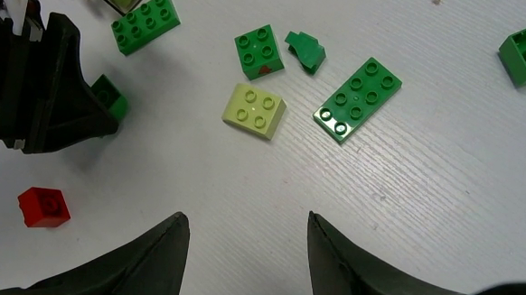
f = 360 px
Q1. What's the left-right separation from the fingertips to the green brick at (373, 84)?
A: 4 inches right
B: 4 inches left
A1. A

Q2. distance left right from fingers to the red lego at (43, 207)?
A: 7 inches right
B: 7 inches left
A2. B

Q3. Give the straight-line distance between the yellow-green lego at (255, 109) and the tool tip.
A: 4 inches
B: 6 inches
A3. B

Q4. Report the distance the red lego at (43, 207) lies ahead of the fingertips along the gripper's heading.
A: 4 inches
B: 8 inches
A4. A

